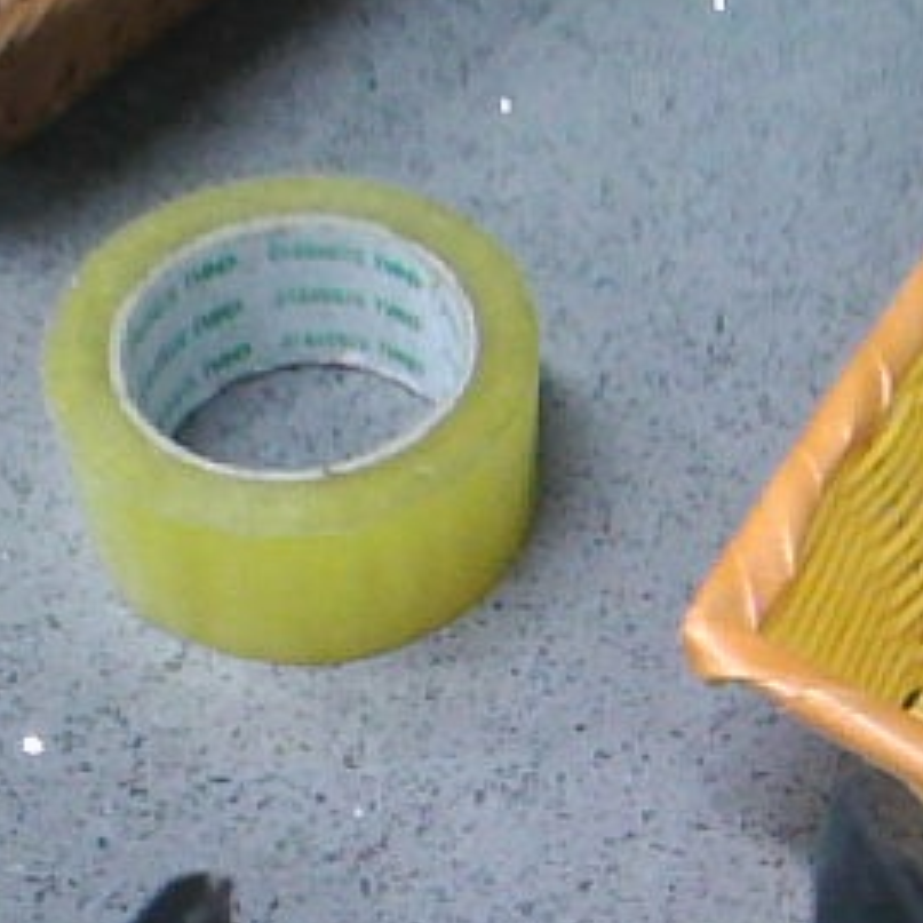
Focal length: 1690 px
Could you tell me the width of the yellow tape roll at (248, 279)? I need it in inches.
Approximately 4.0 inches

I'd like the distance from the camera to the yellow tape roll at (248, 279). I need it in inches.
Approximately 16.1 inches

